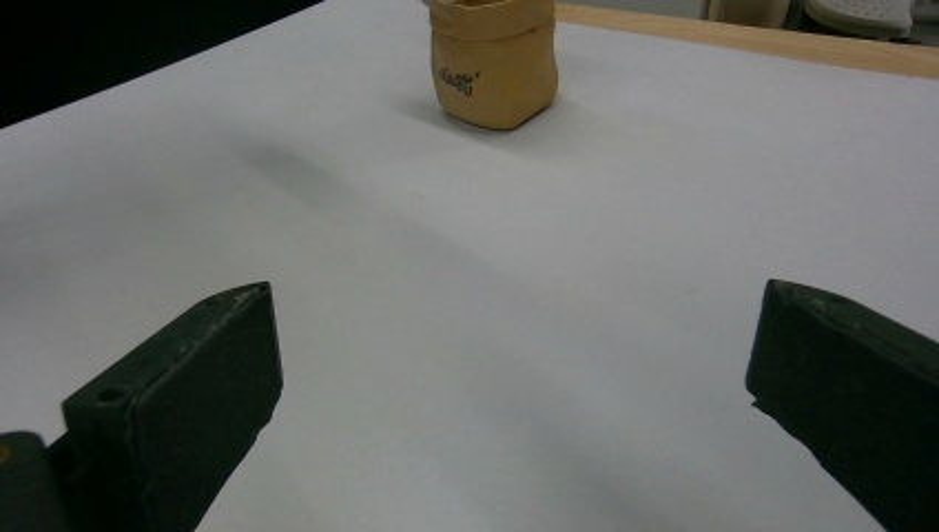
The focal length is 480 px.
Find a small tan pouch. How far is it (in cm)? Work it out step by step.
Location: (494, 65)
Edges: (432, 64), (554, 64)
Apparent span = 554 − 432 = 122 px
True span ≈ 7.7 cm
Depth = focal length × true span / apparent span = 480 × 7.7 / 122 = 30.3 cm
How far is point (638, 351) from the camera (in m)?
0.179
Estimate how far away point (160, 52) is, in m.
0.609
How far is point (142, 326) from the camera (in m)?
0.235
